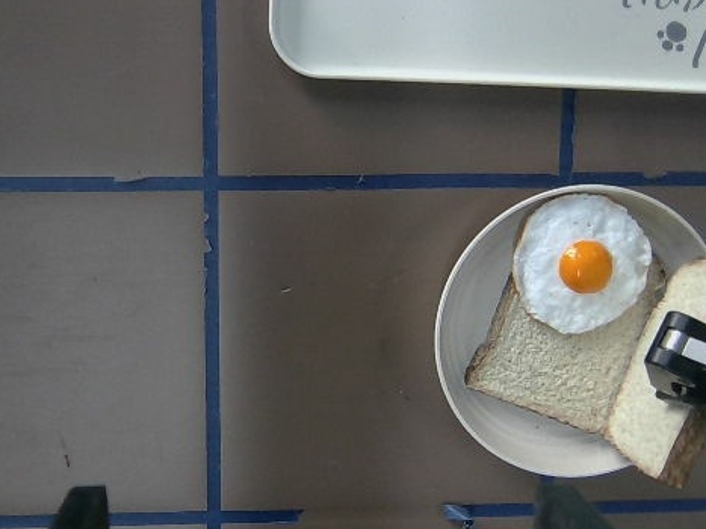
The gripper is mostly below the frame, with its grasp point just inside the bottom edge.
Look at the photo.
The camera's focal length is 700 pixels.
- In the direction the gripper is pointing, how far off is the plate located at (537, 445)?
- Something like 0.315 metres.
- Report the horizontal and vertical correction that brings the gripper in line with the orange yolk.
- 0.190 metres right and 0.018 metres up to line up with the orange yolk.
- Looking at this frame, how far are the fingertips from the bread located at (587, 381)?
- That's about 0.378 metres.
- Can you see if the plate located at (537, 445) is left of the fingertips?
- No.
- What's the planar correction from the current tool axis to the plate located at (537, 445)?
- The alignment correction needed for the plate located at (537, 445) in the tool frame is 0.176 metres right and 0.112 metres down.
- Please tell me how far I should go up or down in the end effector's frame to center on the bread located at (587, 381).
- The TCP, moving up or down in the end effector's frame to center on the bread located at (587, 381), needs to go 0.065 metres down.
